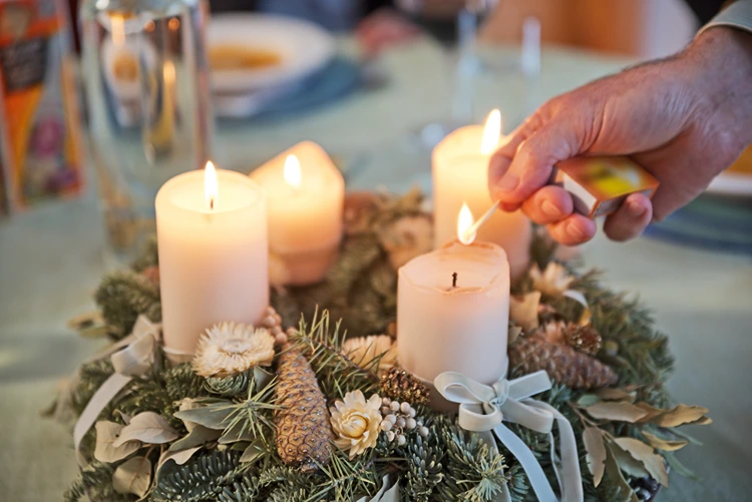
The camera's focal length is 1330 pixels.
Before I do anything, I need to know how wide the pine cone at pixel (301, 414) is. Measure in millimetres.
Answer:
33 mm
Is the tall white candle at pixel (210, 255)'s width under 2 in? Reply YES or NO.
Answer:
NO
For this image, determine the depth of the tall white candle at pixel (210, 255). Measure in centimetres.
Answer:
84.6 cm
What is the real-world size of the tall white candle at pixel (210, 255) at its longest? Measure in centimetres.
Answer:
11.9 cm
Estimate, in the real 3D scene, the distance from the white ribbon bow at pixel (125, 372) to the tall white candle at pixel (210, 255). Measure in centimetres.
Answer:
10.5 cm
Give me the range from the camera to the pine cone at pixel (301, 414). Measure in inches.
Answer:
31.5 in
